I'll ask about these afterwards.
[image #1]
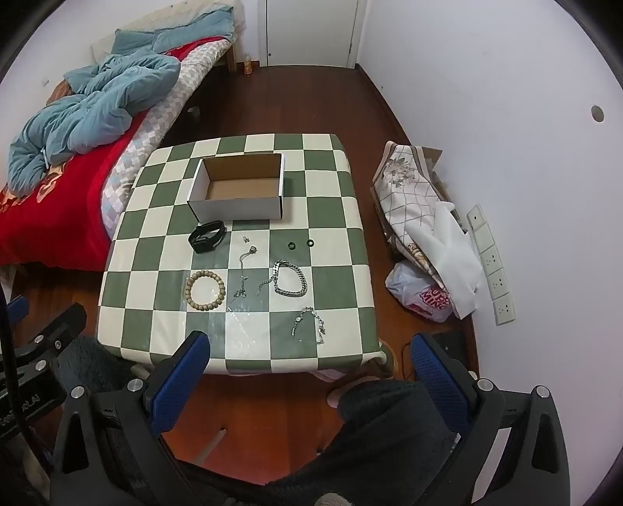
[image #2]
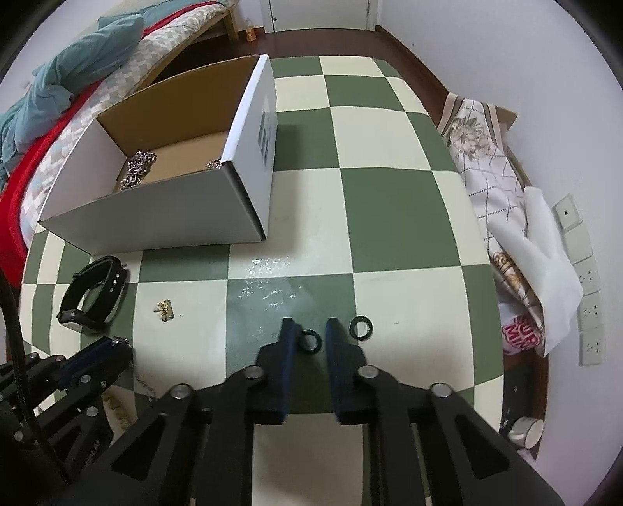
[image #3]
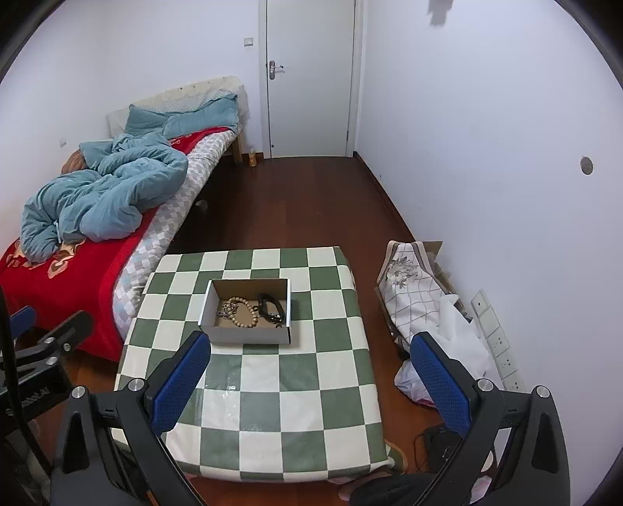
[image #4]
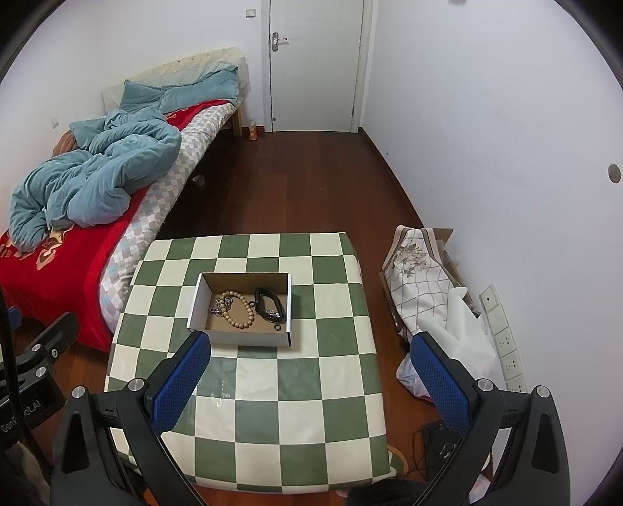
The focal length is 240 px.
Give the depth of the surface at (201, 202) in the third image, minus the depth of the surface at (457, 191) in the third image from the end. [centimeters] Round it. 146 cm.
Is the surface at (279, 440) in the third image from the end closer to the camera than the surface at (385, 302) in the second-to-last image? Yes.
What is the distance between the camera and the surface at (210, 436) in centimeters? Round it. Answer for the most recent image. About 31 cm.
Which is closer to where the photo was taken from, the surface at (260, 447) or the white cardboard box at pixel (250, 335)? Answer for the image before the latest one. The surface at (260, 447).
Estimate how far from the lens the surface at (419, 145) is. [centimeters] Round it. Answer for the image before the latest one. About 110 cm.
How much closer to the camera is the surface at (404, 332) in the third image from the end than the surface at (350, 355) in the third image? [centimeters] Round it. 33 cm.
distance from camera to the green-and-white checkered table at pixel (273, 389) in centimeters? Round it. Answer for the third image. About 41 cm.
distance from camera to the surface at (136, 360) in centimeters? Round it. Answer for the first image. About 34 cm.
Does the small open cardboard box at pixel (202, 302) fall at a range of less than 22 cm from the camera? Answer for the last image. No.
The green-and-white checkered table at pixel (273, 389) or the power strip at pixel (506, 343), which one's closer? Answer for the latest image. The green-and-white checkered table.
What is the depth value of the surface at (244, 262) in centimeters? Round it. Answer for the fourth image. About 54 cm.
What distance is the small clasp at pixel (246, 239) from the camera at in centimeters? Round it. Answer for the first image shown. About 45 cm.
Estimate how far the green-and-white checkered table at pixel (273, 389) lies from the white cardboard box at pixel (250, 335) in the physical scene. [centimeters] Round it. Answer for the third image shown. About 12 cm.
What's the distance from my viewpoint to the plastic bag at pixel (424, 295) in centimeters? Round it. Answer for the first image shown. About 73 cm.
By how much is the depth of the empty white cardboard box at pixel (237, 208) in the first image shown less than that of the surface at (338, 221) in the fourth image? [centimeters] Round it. 88 cm.
